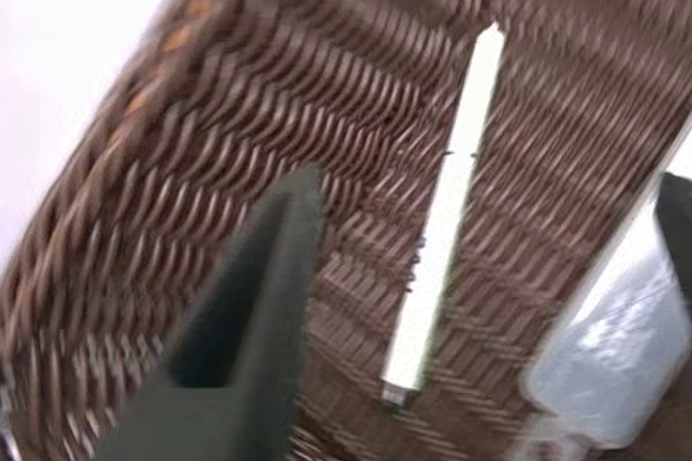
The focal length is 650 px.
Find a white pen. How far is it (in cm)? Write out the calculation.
Position in the image: (420, 307)
Endpoints: (395, 408), (488, 27)
Apparent span = √((488 - 395)² + (408 - 27)²) = 392 px
Physical span ≈ 14.8 cm
Depth = focal length × physical span / apparent span = 650 × 14.8 / 392 = 24.5 cm
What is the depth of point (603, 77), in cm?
23.2
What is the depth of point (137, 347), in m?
0.203
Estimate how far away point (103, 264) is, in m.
0.176
